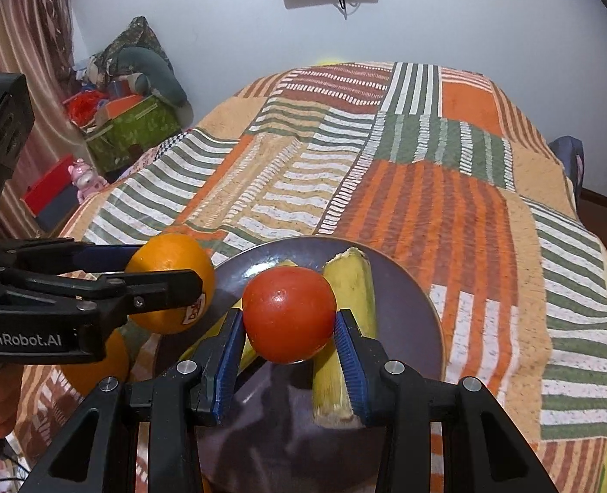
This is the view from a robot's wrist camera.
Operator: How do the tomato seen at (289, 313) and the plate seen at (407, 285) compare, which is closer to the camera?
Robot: the tomato
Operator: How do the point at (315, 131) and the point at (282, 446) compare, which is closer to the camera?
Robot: the point at (282, 446)
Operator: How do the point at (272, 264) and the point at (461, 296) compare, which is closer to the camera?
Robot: the point at (461, 296)
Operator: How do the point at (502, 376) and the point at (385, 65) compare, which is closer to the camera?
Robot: the point at (502, 376)
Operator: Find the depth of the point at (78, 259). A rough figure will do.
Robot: 12 centimeters
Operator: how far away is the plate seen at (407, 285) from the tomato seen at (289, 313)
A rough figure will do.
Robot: 10 centimeters
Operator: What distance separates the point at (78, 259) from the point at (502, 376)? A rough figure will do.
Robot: 29 centimeters
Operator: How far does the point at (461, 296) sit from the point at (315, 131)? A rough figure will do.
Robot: 31 centimeters
